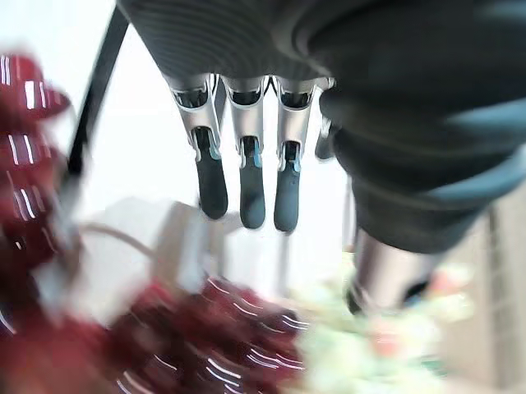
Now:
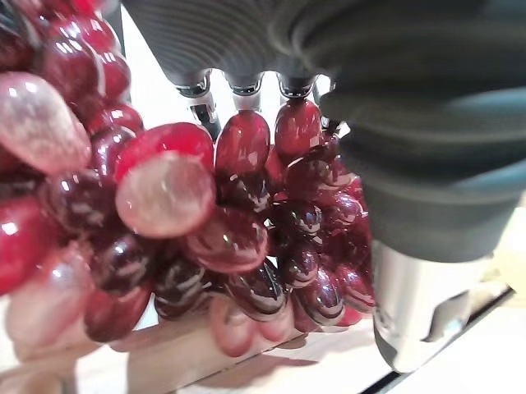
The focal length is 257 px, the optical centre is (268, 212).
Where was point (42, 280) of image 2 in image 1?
out of view
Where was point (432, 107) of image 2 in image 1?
on the gripper
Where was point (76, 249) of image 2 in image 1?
out of view
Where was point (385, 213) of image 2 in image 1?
on the gripper
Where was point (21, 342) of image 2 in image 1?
out of view
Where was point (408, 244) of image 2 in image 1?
on the gripper
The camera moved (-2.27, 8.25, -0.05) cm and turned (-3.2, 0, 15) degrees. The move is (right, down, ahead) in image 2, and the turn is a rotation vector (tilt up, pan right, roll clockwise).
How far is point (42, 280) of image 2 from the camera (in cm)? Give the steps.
Match in image 1: out of view, so can't triangulate
Depth by eye ≈ 8.1 cm
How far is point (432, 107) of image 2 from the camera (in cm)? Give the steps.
Match in image 1: it moves with the camera, so can't triangulate
Depth by eye ≈ 4.4 cm
